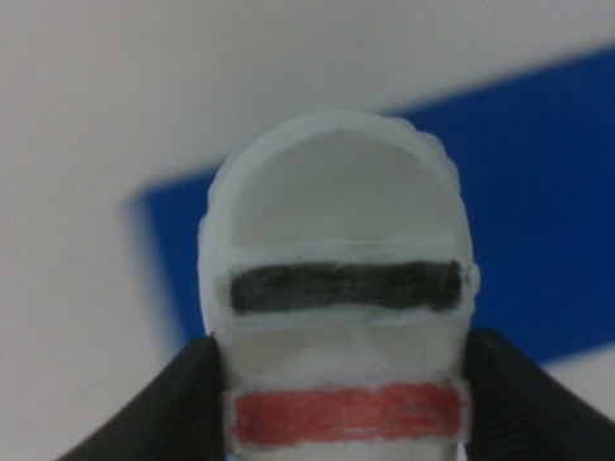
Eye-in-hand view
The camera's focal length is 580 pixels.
From the look of it, the shoe at (344,268) is 10.0 cm from the camera.
From the look of it, point (433,261) is 10.2 cm from the camera.
From the look of it, point (324,291) is 9.9 cm from the camera.
From the look of it, point (376,286) is 9.9 cm from the camera.
From the look of it, point (459,222) is 18.9 cm from the camera.
From the look of it, point (352,348) is 10.0 cm from the camera.
The range from the camera to point (447,315) is 10.4 cm.
Between point (352,348) and point (447,315), the distance is 1.9 cm.
